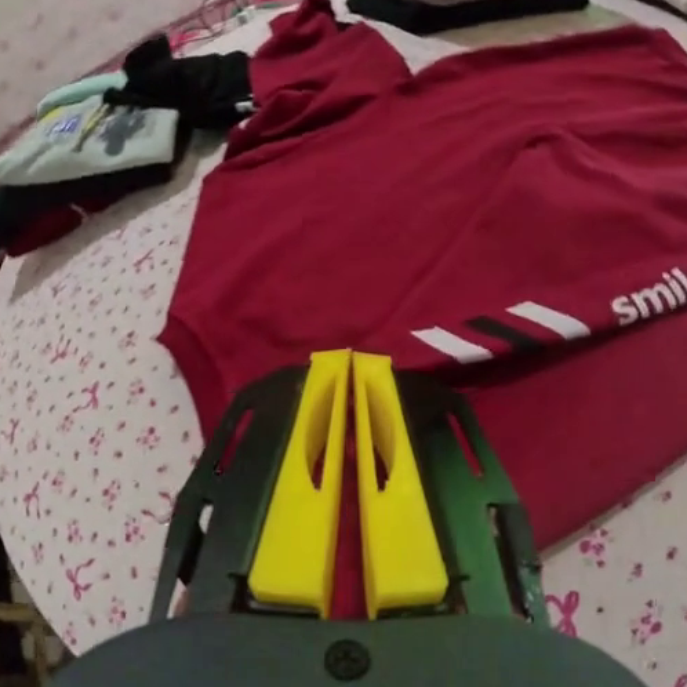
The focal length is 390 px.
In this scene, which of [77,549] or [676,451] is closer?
[676,451]

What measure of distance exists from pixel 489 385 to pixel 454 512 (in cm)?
12.1

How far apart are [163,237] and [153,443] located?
19.5 cm

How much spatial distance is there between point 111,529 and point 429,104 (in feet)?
1.41

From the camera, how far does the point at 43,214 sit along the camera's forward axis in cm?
34.9

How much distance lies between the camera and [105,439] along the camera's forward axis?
0.756 ft

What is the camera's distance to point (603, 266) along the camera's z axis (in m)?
0.19

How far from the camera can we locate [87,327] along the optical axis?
29.2 cm

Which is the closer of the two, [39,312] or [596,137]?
[596,137]

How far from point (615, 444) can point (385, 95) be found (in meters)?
0.35

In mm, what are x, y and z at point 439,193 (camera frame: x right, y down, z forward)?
(66, -105, 255)

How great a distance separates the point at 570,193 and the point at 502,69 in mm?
231

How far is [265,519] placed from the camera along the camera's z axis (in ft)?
0.23

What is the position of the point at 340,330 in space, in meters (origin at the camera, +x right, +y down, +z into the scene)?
(-0.002, -0.008, 0.221)

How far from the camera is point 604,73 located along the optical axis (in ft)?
0.99

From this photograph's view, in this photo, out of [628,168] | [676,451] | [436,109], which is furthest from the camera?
[436,109]

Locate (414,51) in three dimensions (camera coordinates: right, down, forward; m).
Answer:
(0.090, -0.382, 0.422)

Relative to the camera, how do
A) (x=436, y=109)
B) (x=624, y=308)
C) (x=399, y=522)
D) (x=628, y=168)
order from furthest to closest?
(x=436, y=109)
(x=628, y=168)
(x=624, y=308)
(x=399, y=522)

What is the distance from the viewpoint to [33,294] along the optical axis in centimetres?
35.1

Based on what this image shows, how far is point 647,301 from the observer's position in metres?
0.17

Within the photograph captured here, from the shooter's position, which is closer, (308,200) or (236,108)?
(308,200)

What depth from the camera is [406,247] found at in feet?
0.78

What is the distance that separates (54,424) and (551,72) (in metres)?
0.57
